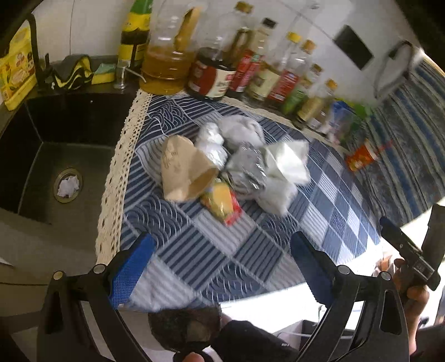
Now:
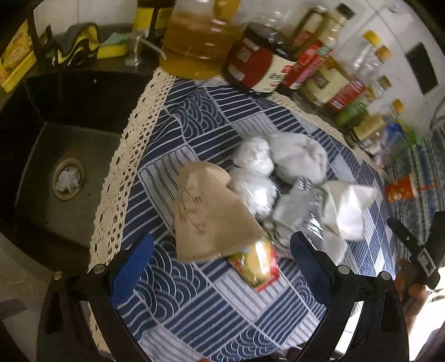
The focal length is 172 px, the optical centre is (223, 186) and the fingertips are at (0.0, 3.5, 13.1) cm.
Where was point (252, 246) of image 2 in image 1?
[215, 186]
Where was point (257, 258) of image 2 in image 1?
[220, 195]
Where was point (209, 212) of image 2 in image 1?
[181, 159]
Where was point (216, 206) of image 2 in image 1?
[186, 155]
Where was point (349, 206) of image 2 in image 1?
[286, 156]
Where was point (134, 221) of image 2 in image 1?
[134, 181]
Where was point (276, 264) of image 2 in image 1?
[237, 202]
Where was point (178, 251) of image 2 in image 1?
[164, 188]
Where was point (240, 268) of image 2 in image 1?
[209, 204]
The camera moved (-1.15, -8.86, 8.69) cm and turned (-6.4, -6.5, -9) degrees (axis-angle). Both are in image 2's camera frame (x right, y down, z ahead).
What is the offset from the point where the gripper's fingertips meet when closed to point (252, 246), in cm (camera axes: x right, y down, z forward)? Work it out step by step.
In image 1: (215, 186)
Lens distortion: small
With the camera's turn undone = (215, 186) rotated by (6.4, 6.5, 9) degrees = (236, 167)
Parallax in y = 167 - 246 = -79 px
Pixels from centre = 167 - 186 = -19 px
Depth = (focal length × move down - pixels from centre × move ahead) / parallax = (172 × (-8.86) - (-19) × 8.69) / (-79) = (-1523.92 - (-165.11)) / (-79) = -1358.81 / (-79) = 17.2 cm
Right of the camera ≈ 3.1 cm
Down from the camera ≈ 6.3 cm
Offset = (right, down, depth) - fingertips = (3.1, 6.3, 17.2) - (0.0, 3.5, 13.1) = (3.1, 2.8, 4.1) cm
Between the fingers? no
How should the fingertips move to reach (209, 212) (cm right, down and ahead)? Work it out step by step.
In image 1: (181, 159)
Lens distortion: small
With the camera's turn undone = (181, 159) rotated by (6.4, 6.5, 9) degrees = (207, 135)
Parallax in y = 135 - 212 = -77 px
Pixels from centre = 135 - 186 = -51 px
Depth = (focal length × move down - pixels from centre × move ahead) / parallax = (172 × (-8.86) - (-51) × 8.69) / (-77) = (-1523.92 - (-443.19)) / (-77) = -1080.73 / (-77) = 14.0 cm
Right of the camera = (x - centre x) × depth / focal length = (209 - 223) × 14.0 / 172 = -1.1 cm
Down from the camera = (y - centre y) × depth / focal length = (212 - 186) × 14.0 / 172 = 2.1 cm
Offset = (right, down, depth) - fingertips = (-1.1, 2.1, 14.0) - (0.0, 3.5, 13.1) = (-1.1, -1.4, 0.9) cm
Between the fingers? maybe
